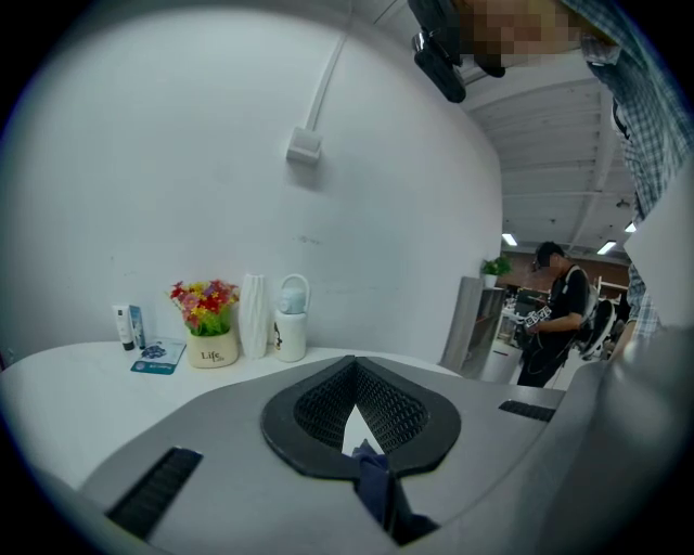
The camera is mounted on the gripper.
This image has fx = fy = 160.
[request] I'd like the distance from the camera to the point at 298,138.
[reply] 35 cm
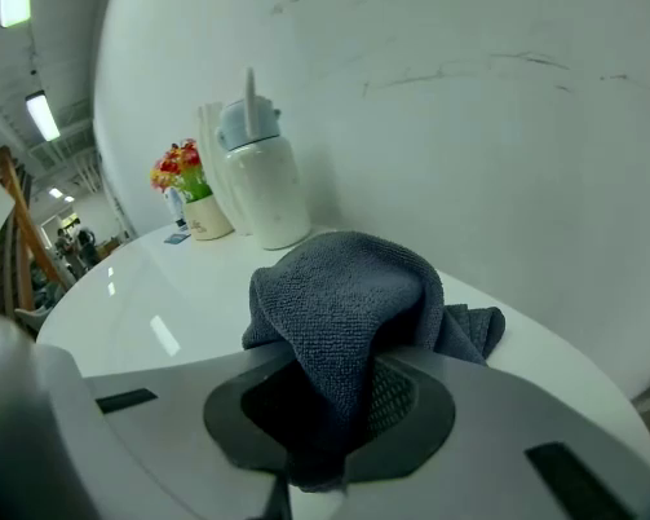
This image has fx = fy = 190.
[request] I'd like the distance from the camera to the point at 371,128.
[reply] 19 cm
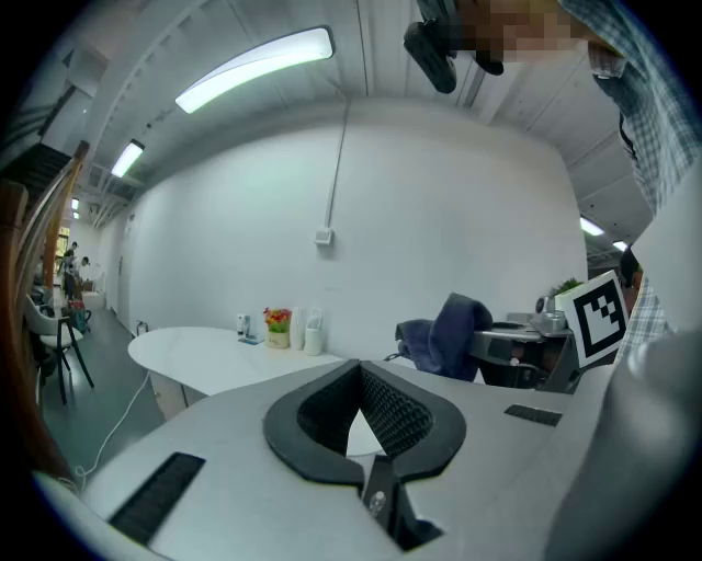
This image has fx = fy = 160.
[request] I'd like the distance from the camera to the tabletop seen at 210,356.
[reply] 50 cm
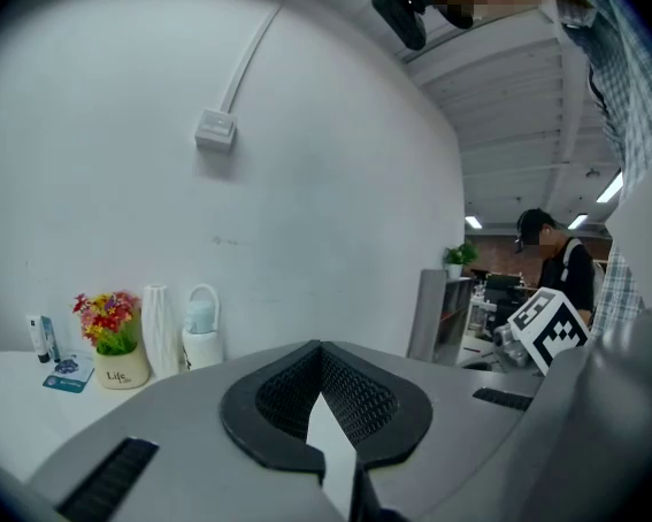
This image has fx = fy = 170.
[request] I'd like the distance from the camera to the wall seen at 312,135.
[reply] 48 cm
